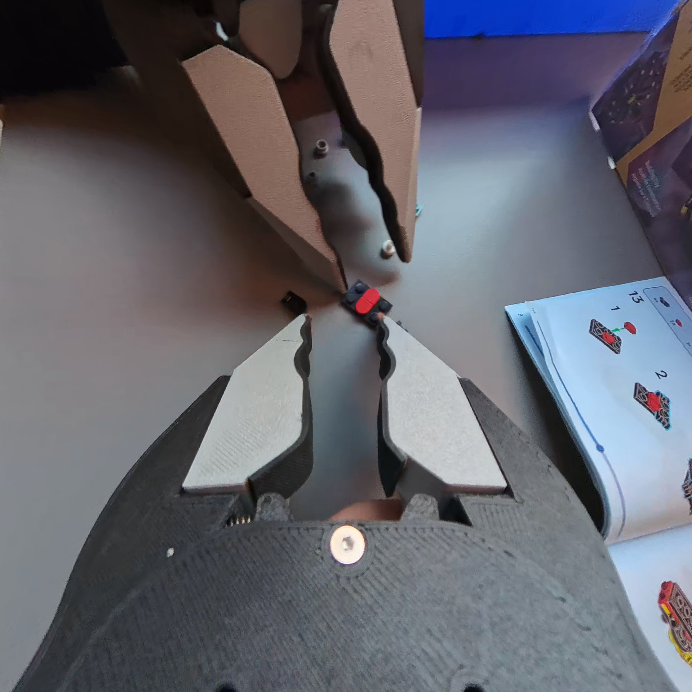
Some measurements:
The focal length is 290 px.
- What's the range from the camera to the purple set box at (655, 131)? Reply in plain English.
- 162 millimeters, roughly.
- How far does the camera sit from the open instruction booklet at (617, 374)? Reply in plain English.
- The depth is 144 millimeters.
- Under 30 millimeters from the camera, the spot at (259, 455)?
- Nope
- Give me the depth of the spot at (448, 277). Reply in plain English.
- Its depth is about 166 millimeters.
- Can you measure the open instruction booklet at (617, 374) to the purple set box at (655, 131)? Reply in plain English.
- I'd say 140 millimeters.
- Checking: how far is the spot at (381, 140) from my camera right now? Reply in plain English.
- Around 114 millimeters.
